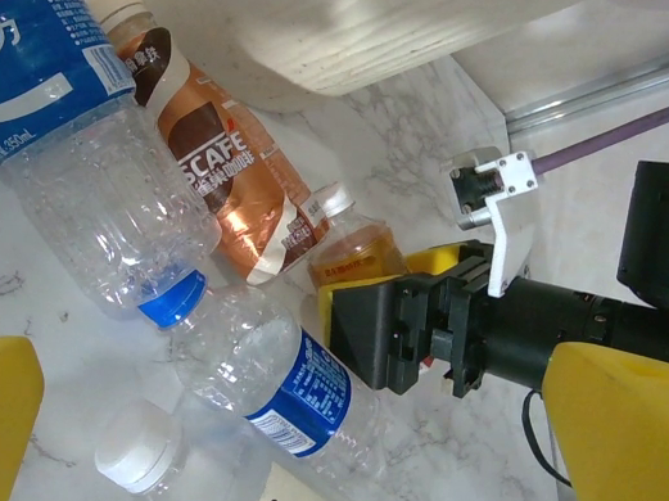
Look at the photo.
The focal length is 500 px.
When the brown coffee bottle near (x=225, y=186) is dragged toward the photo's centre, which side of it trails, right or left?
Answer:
left
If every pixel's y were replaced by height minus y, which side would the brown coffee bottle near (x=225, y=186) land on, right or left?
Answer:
left
